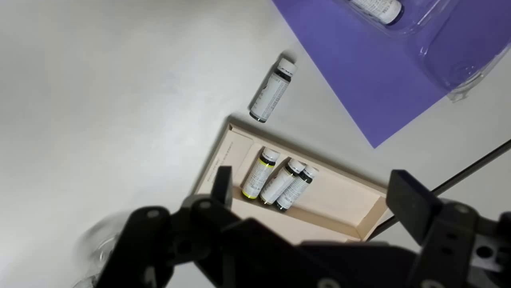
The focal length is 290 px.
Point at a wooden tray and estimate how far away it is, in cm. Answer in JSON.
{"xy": [336, 213], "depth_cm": 47.3}
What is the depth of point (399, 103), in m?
0.407
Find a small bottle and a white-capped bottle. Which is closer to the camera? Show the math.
Small bottle: pixel (268, 98), depth: about 34.7 cm
White-capped bottle: pixel (279, 183), depth: about 40.0 cm
Compare the depths: 34.7 < 40.0
Closer to the camera: small bottle
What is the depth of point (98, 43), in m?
0.308
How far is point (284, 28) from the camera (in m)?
0.336
